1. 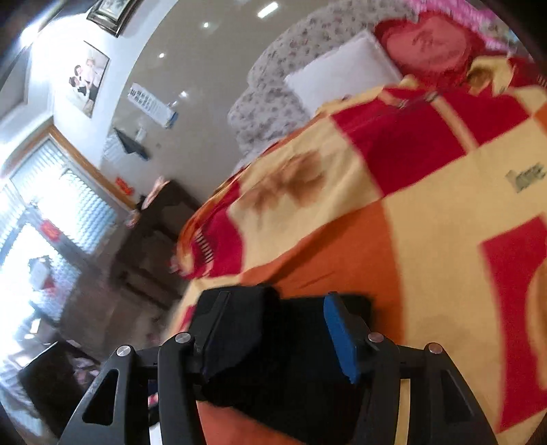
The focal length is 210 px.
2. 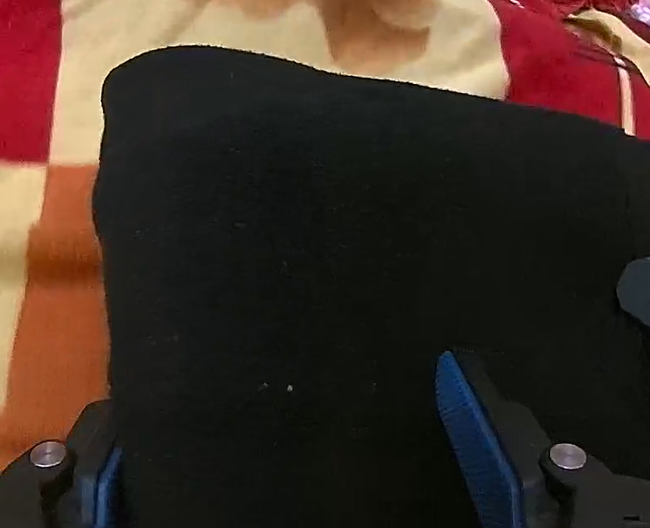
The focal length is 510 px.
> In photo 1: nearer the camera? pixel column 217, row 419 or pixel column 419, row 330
pixel column 419, row 330
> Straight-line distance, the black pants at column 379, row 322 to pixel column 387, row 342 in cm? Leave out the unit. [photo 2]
0.5
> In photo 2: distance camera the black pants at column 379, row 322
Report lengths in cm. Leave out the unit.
10.8
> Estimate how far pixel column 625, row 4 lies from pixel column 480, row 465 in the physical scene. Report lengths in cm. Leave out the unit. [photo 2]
100.6
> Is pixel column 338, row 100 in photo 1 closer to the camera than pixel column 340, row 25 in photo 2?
no
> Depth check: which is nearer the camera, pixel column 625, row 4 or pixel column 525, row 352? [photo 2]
pixel column 525, row 352
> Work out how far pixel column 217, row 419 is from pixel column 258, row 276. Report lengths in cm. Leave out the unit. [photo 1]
21.4
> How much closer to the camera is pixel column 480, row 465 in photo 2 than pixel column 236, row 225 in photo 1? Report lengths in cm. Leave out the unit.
30.9
